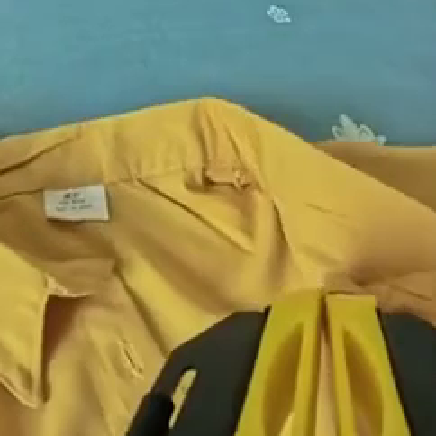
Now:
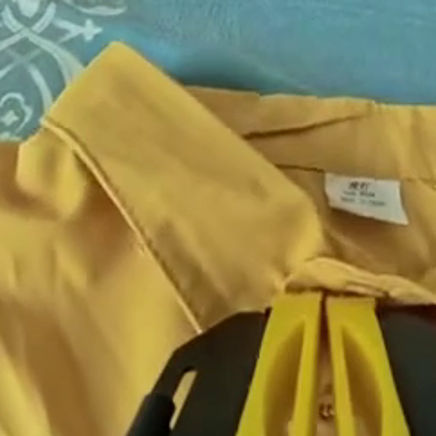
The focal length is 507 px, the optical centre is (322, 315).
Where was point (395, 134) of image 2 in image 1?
[100, 145]
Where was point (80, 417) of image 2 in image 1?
out of view
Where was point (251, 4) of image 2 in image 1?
out of view
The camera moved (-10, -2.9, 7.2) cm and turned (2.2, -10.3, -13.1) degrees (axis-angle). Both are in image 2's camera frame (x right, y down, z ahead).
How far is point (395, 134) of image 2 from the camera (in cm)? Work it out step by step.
In image 1: (100, 145)
Lens distortion: too large to triangulate
Estimated depth ~ 25.0 cm
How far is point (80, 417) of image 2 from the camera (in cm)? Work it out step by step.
In image 1: out of view, so can't triangulate
Estimated depth ~ 16.3 cm
